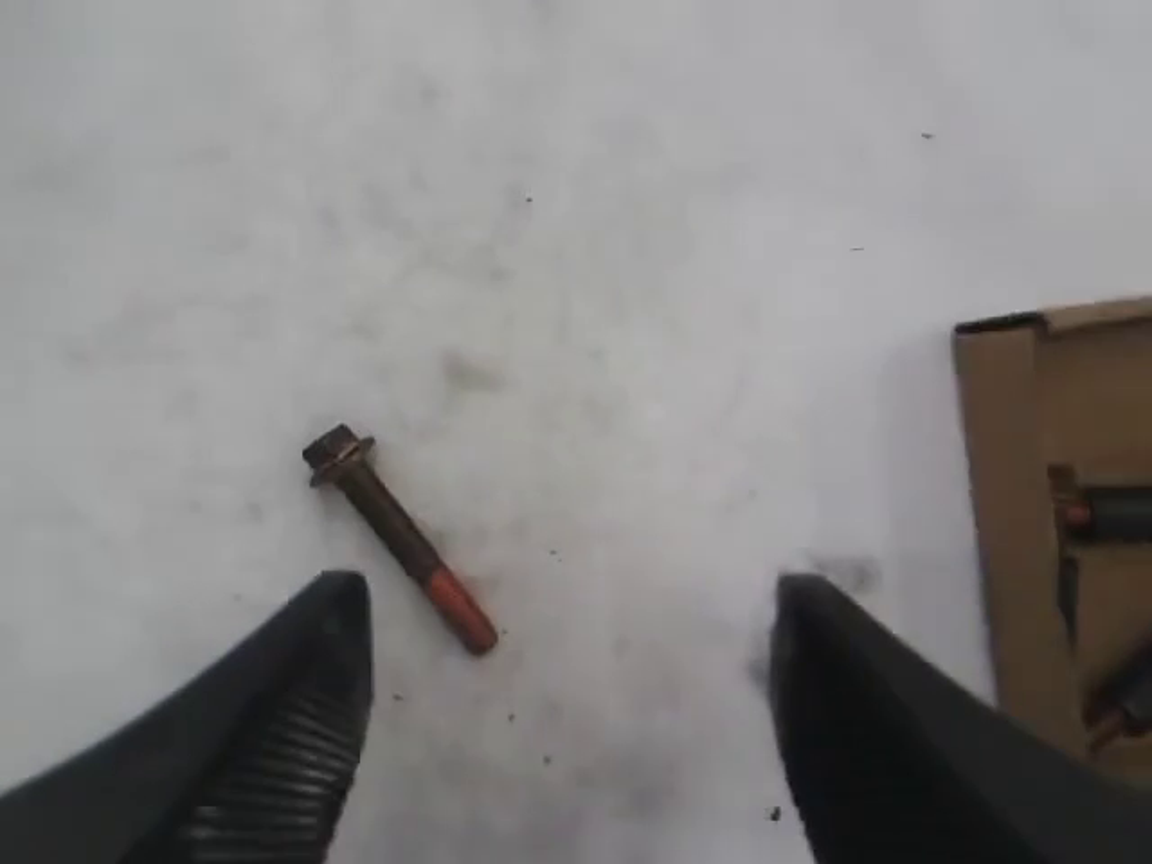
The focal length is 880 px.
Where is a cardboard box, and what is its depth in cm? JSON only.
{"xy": [1062, 522], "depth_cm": 28.3}
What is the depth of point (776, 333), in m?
0.277
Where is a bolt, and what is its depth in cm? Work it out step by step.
Location: (400, 535)
Edges: (319, 437), (489, 616)
Apparent span = sqrt((489 - 319)^2 + (616 - 437)^2) = 247 px
Physical span: about 7.1 cm
Distance = focal length * physical span / apparent span = 880 * 7.1 / 247 = 25.3 cm
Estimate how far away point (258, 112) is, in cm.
25.0
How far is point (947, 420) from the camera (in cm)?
28.7
